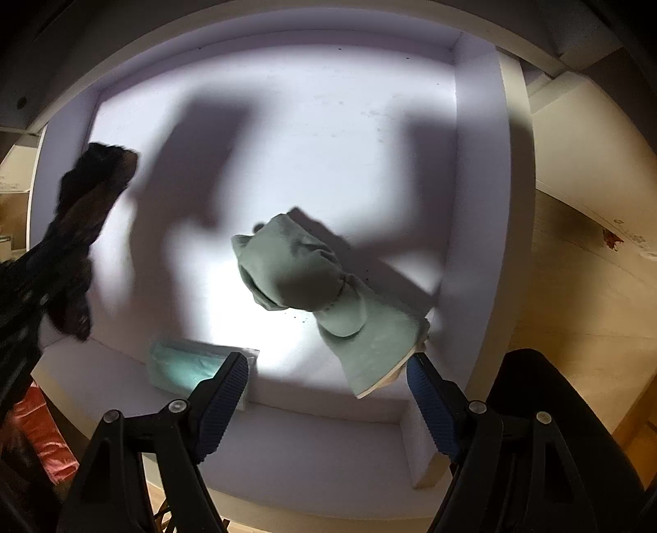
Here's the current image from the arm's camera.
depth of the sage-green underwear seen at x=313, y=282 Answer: 15.9 cm
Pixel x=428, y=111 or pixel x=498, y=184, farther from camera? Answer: pixel x=428, y=111
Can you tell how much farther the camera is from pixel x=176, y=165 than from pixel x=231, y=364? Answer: 8.7 cm
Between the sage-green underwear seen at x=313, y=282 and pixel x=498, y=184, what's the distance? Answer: 12.9 cm
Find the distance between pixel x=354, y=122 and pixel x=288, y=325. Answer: 17.6 cm
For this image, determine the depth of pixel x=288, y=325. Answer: 20.7 cm
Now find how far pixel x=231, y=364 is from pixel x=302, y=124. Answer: 17.9 cm
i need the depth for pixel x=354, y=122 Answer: 17.2 cm
